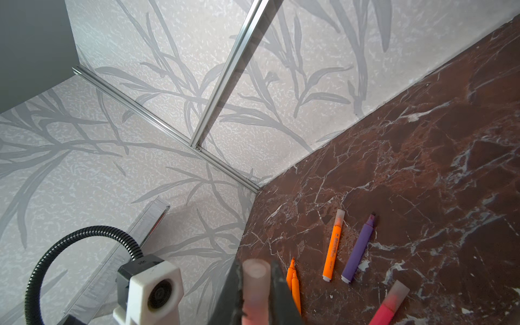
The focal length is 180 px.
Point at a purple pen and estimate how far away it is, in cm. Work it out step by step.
Position in the image: (347, 275)
Endpoints: (344, 281), (373, 215)
Size in the image = √((373 - 344)² + (281 - 215)²) = 72 px
Physical size ≈ 11.7 cm
Depth = focal length × physical size / size in the image = 180 × 11.7 / 72 = 29.2 cm
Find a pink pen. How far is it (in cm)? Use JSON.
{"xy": [396, 296], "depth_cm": 23.7}
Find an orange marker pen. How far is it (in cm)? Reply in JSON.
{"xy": [340, 214], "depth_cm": 38.6}
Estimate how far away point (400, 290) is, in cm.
23.8
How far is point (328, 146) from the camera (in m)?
0.59
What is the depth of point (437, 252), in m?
0.23
